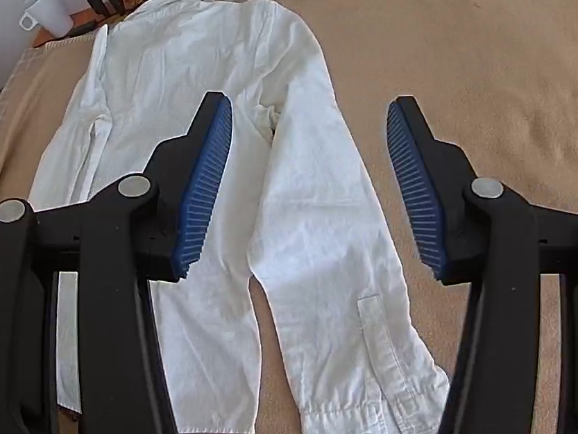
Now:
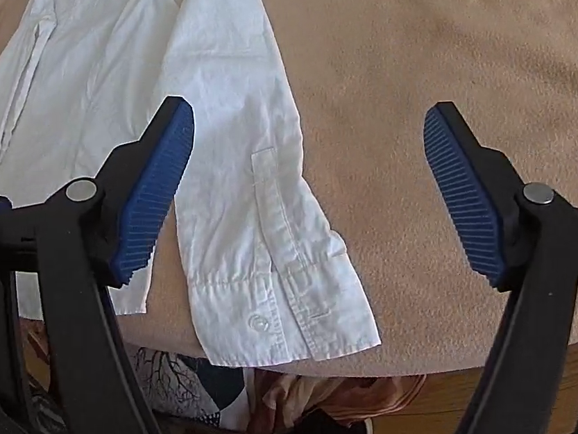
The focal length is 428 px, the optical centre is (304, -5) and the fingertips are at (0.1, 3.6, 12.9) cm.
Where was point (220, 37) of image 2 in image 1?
[318, 185]
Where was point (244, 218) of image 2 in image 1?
[354, 357]
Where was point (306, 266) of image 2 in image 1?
[414, 395]
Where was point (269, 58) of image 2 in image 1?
[370, 210]
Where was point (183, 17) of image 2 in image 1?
[278, 161]
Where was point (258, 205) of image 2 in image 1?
[367, 346]
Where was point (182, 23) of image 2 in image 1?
[278, 167]
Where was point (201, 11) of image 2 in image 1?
[297, 156]
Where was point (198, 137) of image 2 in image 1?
[299, 281]
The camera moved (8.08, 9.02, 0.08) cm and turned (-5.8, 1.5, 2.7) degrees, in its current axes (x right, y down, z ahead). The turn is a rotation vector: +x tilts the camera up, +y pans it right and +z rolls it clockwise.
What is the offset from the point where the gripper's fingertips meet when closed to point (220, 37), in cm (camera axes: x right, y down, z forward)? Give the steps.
Same point in image 1: (318, 185)
Lens distortion: too large to triangulate
Estimated depth ≈ 34.9 cm
Right of the camera ≈ -7.0 cm
Down from the camera ≈ 3.5 cm
Offset = (right, down, depth) - fingertips = (-7.0, 3.5, 34.9) - (0.1, 3.6, 12.9) = (-7.1, -0.1, 22.0) cm
Would the fingertips close on that exact spot? no
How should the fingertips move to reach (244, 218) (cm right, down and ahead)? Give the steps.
Same point in image 1: (354, 357)
Lens distortion: too large to triangulate
Estimated depth ≈ 25.1 cm
Right of the camera ≈ -3.9 cm
Down from the camera ≈ 14.6 cm
Offset = (right, down, depth) - fingertips = (-3.9, 14.6, 25.1) - (0.1, 3.6, 12.9) = (-4.0, 11.0, 12.2) cm
Would the fingertips close on that exact spot? no
